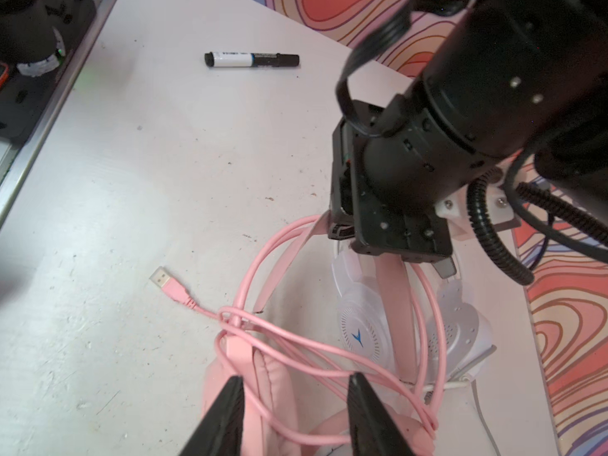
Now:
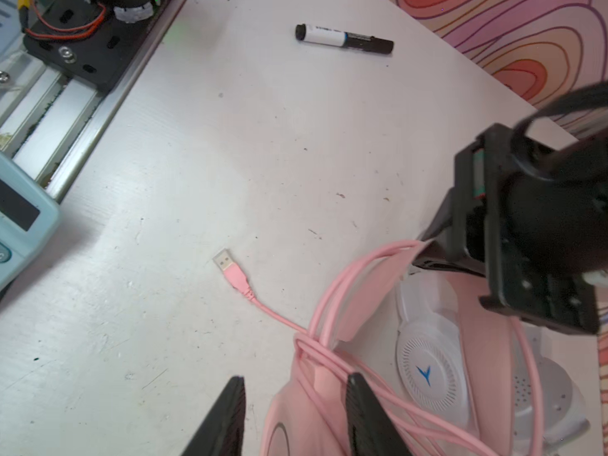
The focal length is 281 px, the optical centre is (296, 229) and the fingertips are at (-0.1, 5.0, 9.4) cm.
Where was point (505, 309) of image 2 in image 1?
[368, 248]
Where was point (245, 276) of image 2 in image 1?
[185, 287]
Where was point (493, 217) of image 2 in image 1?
[353, 175]
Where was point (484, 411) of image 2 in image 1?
[399, 353]
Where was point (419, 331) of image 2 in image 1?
[348, 301]
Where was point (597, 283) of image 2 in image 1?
[446, 215]
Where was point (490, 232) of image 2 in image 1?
[353, 189]
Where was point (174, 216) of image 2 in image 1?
[106, 247]
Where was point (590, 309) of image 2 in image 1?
[444, 237]
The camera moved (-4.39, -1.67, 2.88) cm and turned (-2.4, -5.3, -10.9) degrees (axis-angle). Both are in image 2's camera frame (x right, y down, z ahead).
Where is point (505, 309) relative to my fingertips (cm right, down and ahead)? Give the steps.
Match in image 1: (368, 248)
Lens distortion: small
Without the rotation = (368, 248) rotated by (2.4, 5.3, 10.9) degrees = (392, 253)
Disparity in x = 392 − 505 = -113 px
Pixels from centre = 392 − 296 = 96 px
Depth = (focal length × move right − pixels from centre × move ahead) ÷ disparity = (281 × (-4.39) − 96 × 2.88) ÷ (-113) = (-1233.59 − 276.48) ÷ (-113) = -1510.07 ÷ (-113) = 13.4 cm
Right of the camera ≈ 10.0 cm
Down from the camera ≈ 3.6 cm
From the fingertips = (right, down, depth) − fingertips = (10.0, 3.6, 13.4) − (-0.1, 5.0, 9.4) = (10.1, -1.4, 4.0) cm
Would closing now pinch that exact spot? no
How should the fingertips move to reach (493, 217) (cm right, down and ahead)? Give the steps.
Match in image 1: (353, 175)
Lens distortion: small
Without the rotation = (353, 175) rotated by (2.4, 5.3, 10.9) degrees = (392, 176)
Disparity in x = 392 − 493 = -101 px
Pixels from centre = 392 − 296 = 96 px
Depth = (focal length × move right − pixels from centre × move ahead) ÷ disparity = (281 × (-4.39) − 96 × 2.88) ÷ (-101) = (-1233.59 − 276.48) ÷ (-101) = -1510.07 ÷ (-101) = 15.0 cm
Right of the camera = (x − centre x) × depth ÷ focal length = (493 − 296) × 15.0 ÷ 281 = 10.5 cm
Down from the camera = (y − centre y) × depth ÷ focal length = (217 − 229) × 15.0 ÷ 281 = -0.6 cm
From the fingertips = (right, down, depth) − fingertips = (10.5, -0.6, 15.0) − (-0.1, 5.0, 9.4) = (10.6, -5.6, 5.6) cm
Would closing now pinch that exact spot? no
